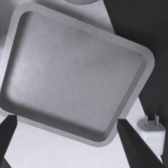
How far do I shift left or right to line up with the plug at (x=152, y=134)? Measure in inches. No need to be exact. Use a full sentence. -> The left/right gap between the gripper fingers and the plug at (x=152, y=134) measures 4 inches to the right.
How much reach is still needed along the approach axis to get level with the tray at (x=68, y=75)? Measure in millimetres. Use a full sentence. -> The forward offset of the tray at (x=68, y=75) from the gripper's fingertips along the tool axis is 96 millimetres.
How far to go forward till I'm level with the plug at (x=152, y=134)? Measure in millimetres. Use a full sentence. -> The approach-axis offset between the TCP and the plug at (x=152, y=134) is 70 millimetres.
